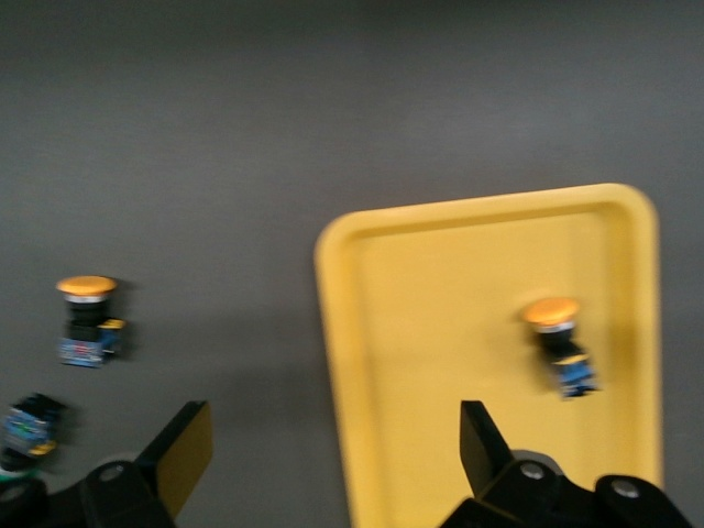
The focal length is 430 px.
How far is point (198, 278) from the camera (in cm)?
38.3
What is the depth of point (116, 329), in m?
0.390
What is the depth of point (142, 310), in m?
0.391
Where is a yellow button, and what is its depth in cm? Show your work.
Pixel: (556, 310)
Edge pixels: (524, 312), (575, 312)
Apparent size = 575 - 524 = 51 px
Real size ≈ 4.0 cm
Distance = focal length × real size / apparent size = 430 × 4.0 / 51 = 33.7 cm
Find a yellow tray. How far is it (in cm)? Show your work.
Pixel: (426, 285)
Edge pixels: (331, 376), (658, 339)
Apparent size = √((658 - 331)² + (376 - 339)²) = 329 px
Real size ≈ 27.2 cm
Distance = focal length × real size / apparent size = 430 × 27.2 / 329 = 35.6 cm
